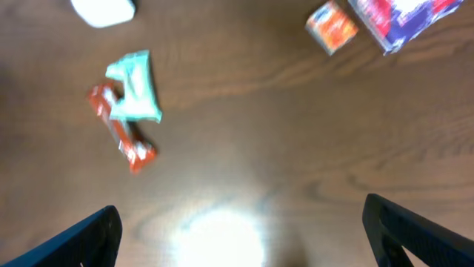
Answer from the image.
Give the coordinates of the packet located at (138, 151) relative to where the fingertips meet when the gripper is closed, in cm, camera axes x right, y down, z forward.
[-16.8, -0.1, 32.6]
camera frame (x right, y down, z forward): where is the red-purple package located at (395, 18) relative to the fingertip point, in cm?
[25.7, -21.6, 28.4]
